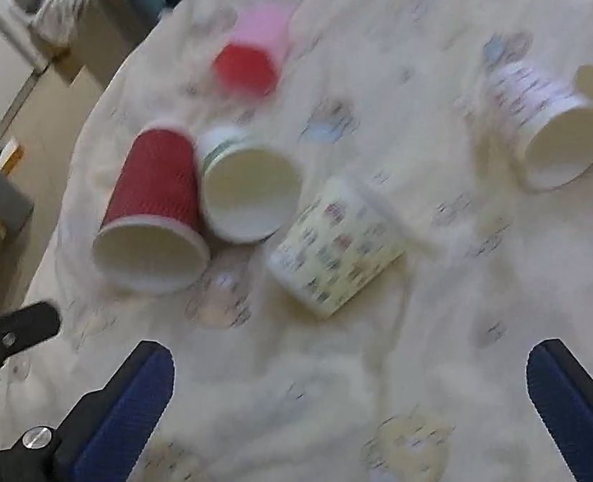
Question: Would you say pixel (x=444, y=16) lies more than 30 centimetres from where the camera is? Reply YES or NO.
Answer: YES

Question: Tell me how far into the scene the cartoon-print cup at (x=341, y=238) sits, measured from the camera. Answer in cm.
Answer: 24.2 centimetres

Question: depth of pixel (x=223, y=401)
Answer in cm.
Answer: 25.9 centimetres

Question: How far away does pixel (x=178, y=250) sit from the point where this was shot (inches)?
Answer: 12.2 inches

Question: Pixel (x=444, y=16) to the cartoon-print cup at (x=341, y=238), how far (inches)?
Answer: 11.2 inches

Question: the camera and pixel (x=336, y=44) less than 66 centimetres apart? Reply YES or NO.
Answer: YES

